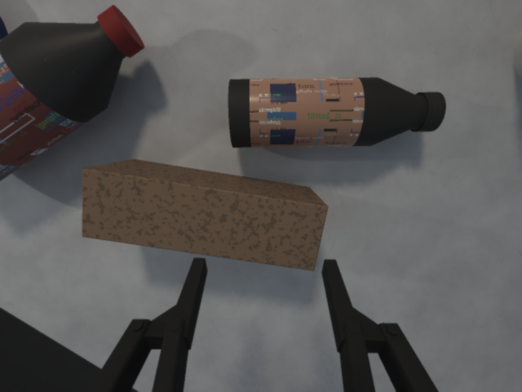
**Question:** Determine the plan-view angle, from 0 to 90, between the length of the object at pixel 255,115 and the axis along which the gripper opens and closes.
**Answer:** 1 deg

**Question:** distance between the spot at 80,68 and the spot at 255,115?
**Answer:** 12 centimeters

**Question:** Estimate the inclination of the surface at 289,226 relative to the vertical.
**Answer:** 90 deg

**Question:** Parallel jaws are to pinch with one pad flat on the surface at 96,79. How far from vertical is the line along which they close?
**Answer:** 65 deg

